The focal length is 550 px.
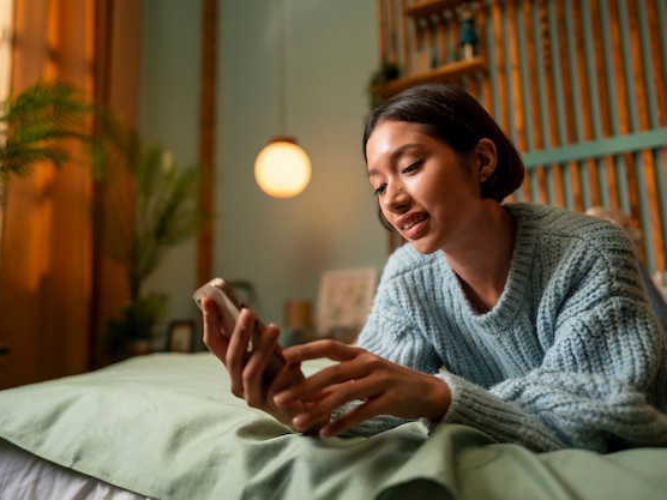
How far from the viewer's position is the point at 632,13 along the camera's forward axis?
7.68 ft

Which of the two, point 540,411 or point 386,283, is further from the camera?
point 386,283

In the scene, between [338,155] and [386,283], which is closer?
[386,283]

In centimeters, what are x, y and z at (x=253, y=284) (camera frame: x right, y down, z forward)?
(-50, 22, 346)

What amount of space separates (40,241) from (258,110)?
1590mm

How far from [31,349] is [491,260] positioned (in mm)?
2327

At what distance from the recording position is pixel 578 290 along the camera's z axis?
75cm

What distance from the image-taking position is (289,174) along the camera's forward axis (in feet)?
9.57

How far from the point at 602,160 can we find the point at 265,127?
6.65 ft

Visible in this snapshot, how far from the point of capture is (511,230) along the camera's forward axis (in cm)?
91

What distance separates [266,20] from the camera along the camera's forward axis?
363 cm

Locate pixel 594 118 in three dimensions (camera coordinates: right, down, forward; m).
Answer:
(1.18, -0.60, 2.45)

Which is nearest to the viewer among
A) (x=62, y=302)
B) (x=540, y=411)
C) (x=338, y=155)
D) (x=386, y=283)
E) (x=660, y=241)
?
(x=540, y=411)

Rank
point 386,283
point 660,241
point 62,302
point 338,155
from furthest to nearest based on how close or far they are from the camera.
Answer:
point 338,155
point 62,302
point 660,241
point 386,283

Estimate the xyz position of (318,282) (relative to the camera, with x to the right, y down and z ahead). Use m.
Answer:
(-0.09, 0.19, 3.20)

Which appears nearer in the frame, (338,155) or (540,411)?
(540,411)

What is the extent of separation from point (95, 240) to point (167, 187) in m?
0.46

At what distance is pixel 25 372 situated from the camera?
8.05ft

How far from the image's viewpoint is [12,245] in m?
2.44

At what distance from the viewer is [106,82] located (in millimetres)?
3071

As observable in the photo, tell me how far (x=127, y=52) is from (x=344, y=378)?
10.2ft

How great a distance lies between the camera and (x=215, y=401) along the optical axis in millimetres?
873

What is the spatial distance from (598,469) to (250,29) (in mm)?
3678
